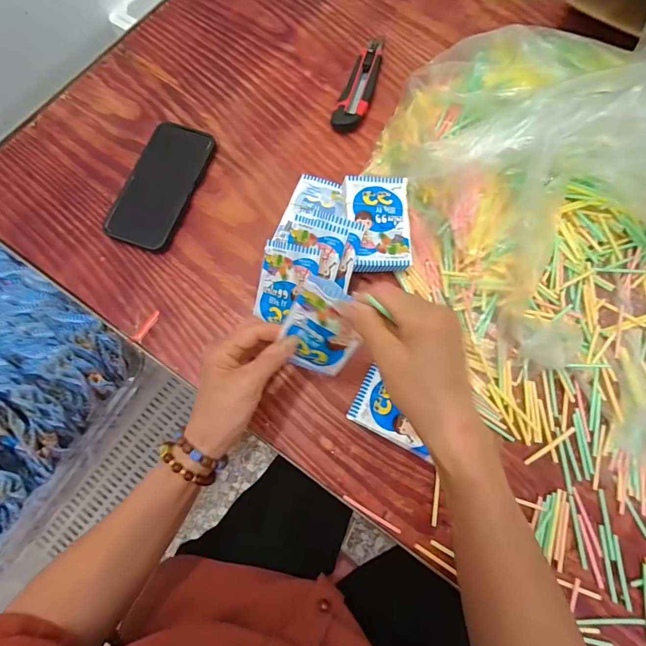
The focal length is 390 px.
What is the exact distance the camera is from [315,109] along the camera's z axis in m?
0.518

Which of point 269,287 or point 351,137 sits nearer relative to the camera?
point 269,287

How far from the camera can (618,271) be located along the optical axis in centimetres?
44.3

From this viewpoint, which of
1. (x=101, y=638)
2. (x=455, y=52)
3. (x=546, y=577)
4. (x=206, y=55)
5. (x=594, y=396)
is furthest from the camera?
(x=206, y=55)

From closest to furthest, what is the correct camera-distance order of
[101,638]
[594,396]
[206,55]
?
[101,638] < [594,396] < [206,55]

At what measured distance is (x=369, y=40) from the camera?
54.7cm

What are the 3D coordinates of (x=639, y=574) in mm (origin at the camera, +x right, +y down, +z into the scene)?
(294, 234, 362)

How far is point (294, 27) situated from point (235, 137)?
0.206 m

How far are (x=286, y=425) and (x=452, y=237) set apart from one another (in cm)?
27.0

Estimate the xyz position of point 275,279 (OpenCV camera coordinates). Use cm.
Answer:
(-5.2, -4.8, 42.7)

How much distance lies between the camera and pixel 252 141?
1.649 feet

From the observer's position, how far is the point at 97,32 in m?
0.739

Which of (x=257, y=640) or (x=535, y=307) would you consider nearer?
(x=257, y=640)

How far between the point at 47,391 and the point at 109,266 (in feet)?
0.561

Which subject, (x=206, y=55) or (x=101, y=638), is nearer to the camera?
(x=101, y=638)

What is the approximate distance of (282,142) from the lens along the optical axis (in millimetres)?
502

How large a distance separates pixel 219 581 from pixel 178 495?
0.391 feet

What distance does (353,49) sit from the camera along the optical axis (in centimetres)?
54.6

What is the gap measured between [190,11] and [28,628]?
2.388ft

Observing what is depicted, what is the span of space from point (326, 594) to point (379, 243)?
0.367 metres

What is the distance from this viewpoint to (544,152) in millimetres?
336

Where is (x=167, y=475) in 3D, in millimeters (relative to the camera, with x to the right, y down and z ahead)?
(-128, 126, 322)

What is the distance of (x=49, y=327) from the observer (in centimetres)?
48.8
